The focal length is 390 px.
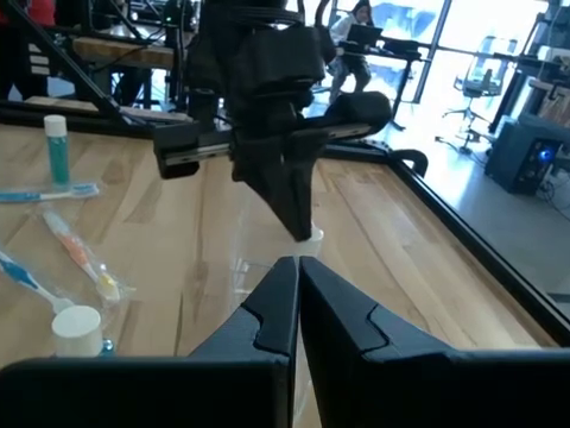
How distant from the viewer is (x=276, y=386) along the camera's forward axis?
0.034m

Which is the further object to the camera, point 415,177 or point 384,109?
point 415,177

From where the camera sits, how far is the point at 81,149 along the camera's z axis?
578 millimetres

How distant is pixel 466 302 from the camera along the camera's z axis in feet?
1.349

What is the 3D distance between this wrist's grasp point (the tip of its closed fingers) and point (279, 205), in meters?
0.175

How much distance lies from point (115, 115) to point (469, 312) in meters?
0.596

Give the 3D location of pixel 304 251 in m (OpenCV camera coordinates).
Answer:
(0.015, 0.030, 0.308)

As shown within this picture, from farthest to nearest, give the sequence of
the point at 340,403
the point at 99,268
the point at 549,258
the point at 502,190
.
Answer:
the point at 502,190 → the point at 549,258 → the point at 99,268 → the point at 340,403

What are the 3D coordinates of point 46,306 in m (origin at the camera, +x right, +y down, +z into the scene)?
(-0.195, 0.076, 0.306)

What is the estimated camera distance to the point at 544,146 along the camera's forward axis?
301.5cm

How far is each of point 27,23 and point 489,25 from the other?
15.037 feet

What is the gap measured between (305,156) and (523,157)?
131.69 inches

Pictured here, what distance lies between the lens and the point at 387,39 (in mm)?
3855

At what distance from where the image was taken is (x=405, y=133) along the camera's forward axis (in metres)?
3.955

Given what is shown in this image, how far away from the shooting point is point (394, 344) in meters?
0.061

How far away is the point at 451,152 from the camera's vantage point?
3.765 meters

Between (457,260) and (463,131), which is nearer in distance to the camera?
(457,260)

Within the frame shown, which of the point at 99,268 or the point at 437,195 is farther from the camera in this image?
the point at 437,195

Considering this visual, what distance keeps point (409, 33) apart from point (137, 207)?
458.2 centimetres

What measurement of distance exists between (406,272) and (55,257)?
14.45 inches

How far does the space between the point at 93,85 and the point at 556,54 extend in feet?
13.979

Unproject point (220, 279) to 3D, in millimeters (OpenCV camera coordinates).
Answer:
(-63, 64, 374)

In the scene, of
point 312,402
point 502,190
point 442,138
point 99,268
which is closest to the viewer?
point 312,402

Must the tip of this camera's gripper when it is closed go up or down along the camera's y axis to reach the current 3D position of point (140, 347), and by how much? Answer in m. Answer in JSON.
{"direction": "down", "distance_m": 0.085}

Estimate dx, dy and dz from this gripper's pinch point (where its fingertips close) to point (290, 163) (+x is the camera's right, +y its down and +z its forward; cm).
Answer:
(-0.2, -5.3, 16.5)

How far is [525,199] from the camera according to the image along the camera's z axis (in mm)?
3055

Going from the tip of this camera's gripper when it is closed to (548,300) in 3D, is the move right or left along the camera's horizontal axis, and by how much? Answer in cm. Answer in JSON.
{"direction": "right", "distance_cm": 26.8}
